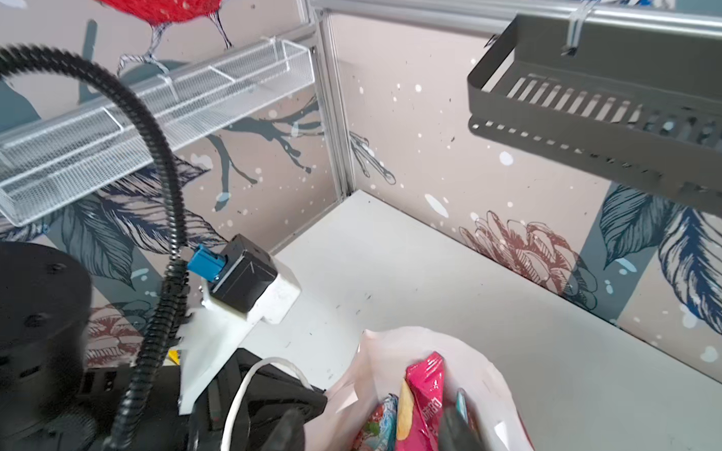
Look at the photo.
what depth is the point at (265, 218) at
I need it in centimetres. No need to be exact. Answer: approx. 80 cm
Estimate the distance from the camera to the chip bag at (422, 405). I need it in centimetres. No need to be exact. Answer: approx. 31 cm
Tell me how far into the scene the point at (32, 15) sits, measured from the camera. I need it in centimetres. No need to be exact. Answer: approx. 43 cm
